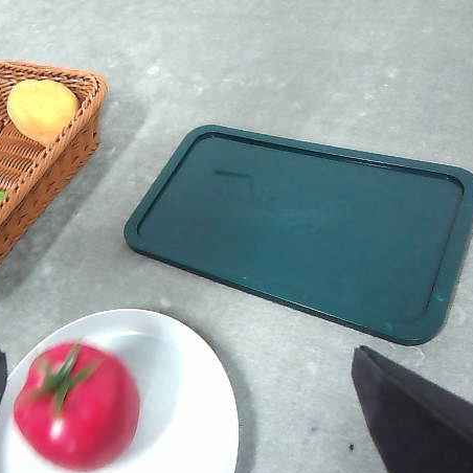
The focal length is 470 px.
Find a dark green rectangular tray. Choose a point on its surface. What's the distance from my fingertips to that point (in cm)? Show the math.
Where the fingertips would meet: at (182, 362), depth ≈ 12.3 cm
Dark green rectangular tray: at (351, 238), depth ≈ 37.4 cm
Forward = object depth - fingertip depth = 37.4 - 12.3 = 25.1 cm
Right of the fingertips ≈ 13.5 cm
Down from the fingertips ≈ -3.9 cm
Distance = sqrt(forward^2 + right^2 + down^2) = sqrt(25.1^2 + 13.5^2 + (-3.9)^2) = 28.8 cm
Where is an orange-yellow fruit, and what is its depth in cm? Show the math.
Pixel: (41, 105)
Edge pixels: (21, 131), (56, 83)
Apparent size = sqrt((56 - 21)^2 + (131 - 83)^2) = 59 px
Physical size ≈ 6.2 cm
Depth = focal length * physical size / apparent size = 470 * 6.2 / 59 = 49.4 cm
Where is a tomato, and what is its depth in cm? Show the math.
Pixel: (76, 415)
Edge pixels: (24, 385), (135, 429)
Apparent size = sqrt((135 - 24)^2 + (429 - 385)^2) = 119 px
Physical size ≈ 8.0 cm
Depth = focal length * physical size / apparent size = 470 * 8.0 / 119 = 31.6 cm
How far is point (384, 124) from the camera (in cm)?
43.7
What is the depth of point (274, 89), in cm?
50.2
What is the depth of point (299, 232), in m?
0.39
